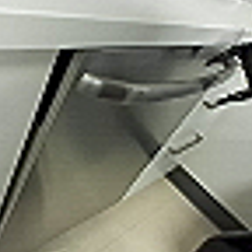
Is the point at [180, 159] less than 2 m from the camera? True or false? true
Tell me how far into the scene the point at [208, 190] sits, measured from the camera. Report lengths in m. It's about 1.563 m away.
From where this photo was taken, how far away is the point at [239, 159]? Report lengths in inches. Looks like 56.5 in.
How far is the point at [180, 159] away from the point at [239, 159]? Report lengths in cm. Around 28.7 cm, point to point.
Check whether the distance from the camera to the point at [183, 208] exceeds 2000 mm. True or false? false
